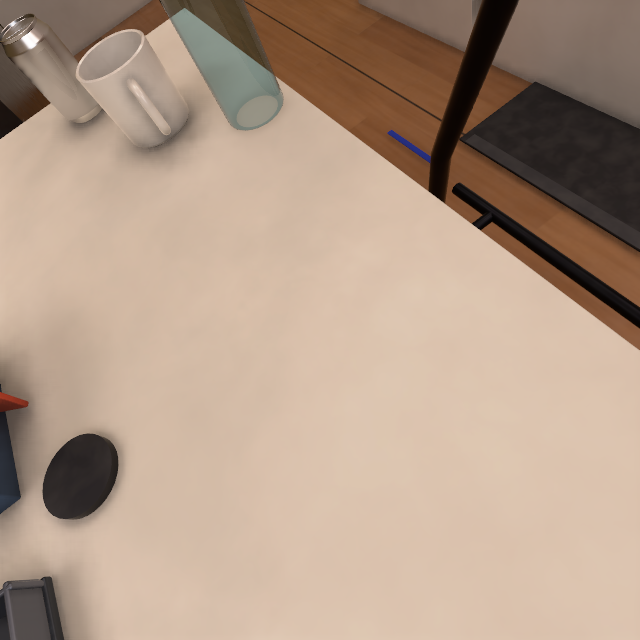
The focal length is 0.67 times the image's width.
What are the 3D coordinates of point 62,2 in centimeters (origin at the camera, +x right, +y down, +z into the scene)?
(-142.8, -176.1, 240.8)

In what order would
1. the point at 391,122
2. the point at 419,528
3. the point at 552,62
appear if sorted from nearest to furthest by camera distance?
1. the point at 419,528
2. the point at 552,62
3. the point at 391,122

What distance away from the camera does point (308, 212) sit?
1.368ft

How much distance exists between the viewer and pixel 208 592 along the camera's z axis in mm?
288

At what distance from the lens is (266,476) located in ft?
1.023

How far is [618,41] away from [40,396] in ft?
4.730

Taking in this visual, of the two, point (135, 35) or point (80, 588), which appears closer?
point (80, 588)

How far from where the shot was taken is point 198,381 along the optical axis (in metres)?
0.367

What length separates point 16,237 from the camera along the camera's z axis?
549 mm

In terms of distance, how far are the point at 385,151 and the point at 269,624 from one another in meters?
1.432

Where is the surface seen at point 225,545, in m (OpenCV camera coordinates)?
(-0.065, 0.155, 0.299)

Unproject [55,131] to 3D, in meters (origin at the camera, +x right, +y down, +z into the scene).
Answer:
(-0.394, -0.281, 0.647)

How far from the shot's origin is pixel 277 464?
31.3 centimetres

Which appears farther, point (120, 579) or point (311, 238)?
point (311, 238)

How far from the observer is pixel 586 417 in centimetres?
26.8

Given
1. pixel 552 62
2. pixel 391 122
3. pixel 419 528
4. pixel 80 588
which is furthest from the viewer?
pixel 391 122

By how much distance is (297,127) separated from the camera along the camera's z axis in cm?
48.0

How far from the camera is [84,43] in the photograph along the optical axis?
258.1 centimetres

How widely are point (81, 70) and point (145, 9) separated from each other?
107.12 inches

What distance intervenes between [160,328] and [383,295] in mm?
210

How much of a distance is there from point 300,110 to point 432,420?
14.85 inches

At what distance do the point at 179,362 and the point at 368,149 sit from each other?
0.896ft
